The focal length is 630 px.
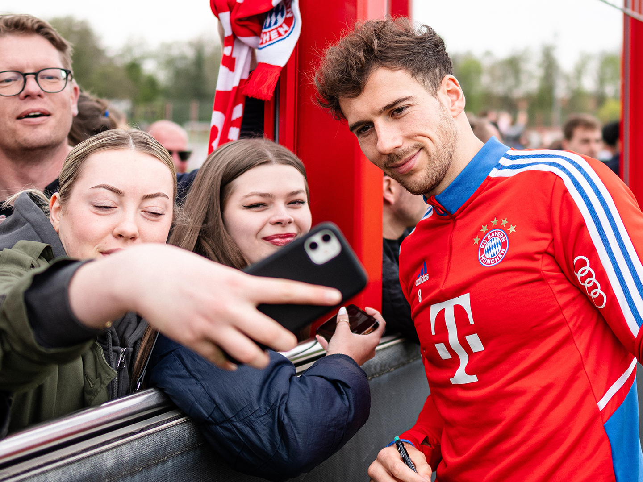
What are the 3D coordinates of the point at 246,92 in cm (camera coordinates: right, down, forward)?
(-28, -55, 232)

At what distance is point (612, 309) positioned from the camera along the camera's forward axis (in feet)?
4.33

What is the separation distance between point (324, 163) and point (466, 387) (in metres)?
1.08

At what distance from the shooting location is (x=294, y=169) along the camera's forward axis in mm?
2060

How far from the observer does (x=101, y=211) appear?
4.73ft

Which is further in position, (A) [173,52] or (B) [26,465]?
(A) [173,52]

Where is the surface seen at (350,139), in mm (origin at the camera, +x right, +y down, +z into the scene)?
(103, -358, 2204)

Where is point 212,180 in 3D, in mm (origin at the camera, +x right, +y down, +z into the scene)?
(-352, -196, 2032)

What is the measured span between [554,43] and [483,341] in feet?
196

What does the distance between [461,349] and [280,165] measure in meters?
0.86

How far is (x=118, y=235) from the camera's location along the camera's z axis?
1433 mm

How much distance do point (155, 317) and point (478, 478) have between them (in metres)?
1.11

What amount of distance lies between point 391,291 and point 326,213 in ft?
1.23

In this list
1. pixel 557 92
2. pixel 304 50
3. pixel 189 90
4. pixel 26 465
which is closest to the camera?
pixel 26 465

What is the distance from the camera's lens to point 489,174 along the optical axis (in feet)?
5.10

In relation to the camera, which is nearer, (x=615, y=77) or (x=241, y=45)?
(x=241, y=45)

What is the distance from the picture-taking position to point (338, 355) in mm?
1670

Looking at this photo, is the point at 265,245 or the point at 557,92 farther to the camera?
the point at 557,92

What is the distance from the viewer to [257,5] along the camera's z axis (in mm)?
2233

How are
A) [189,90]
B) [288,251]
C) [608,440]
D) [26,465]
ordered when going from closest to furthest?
[288,251] → [26,465] → [608,440] → [189,90]

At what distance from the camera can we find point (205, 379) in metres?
1.42

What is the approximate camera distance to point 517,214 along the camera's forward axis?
144 centimetres

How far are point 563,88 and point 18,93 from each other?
204ft
